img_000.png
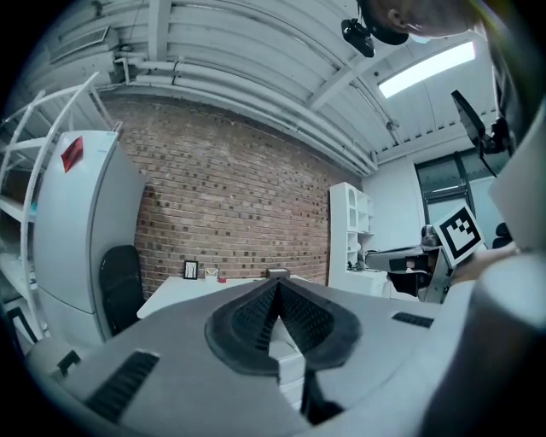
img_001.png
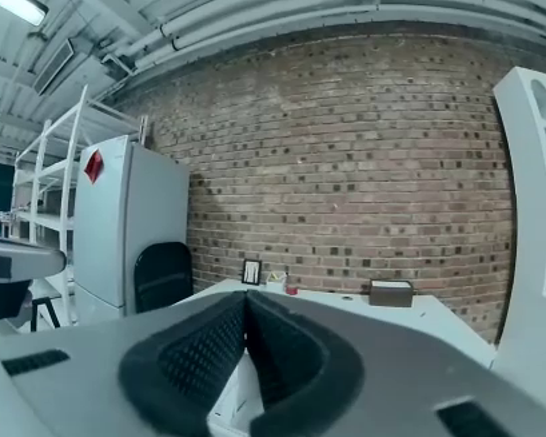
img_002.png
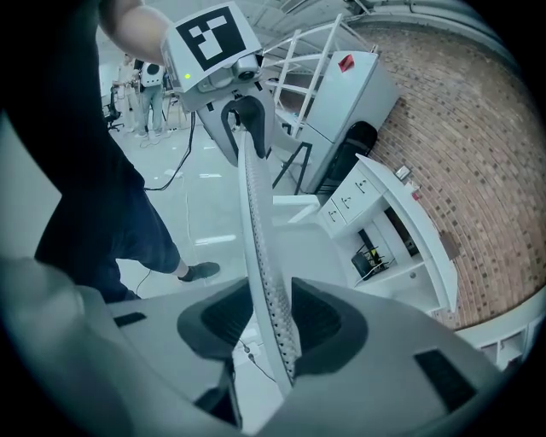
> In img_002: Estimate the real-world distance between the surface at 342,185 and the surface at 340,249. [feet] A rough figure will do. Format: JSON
{"value_ft": 2}
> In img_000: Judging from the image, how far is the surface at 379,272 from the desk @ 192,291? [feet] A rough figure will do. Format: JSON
{"value_ft": 6}
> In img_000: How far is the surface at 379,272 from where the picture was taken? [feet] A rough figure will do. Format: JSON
{"value_ft": 4}
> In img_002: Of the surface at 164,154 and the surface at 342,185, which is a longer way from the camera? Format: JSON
{"value": "surface at 164,154"}
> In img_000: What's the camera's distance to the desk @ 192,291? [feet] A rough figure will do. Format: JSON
{"value_ft": 2}
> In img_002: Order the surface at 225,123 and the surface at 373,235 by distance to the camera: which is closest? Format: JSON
{"value": "surface at 225,123"}
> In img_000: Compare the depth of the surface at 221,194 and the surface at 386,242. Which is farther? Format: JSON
{"value": "surface at 386,242"}
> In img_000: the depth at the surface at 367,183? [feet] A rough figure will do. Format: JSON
{"value_ft": 7}
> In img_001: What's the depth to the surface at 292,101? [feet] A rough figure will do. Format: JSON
{"value_ft": 4}
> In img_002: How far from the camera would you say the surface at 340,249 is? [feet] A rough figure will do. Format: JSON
{"value_ft": 4}
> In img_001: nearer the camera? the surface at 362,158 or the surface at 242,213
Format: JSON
{"value": "surface at 362,158"}
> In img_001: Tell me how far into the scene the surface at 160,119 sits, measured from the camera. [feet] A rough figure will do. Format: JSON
{"value_ft": 5}
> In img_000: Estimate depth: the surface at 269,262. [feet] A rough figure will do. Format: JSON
{"value_ft": 4}
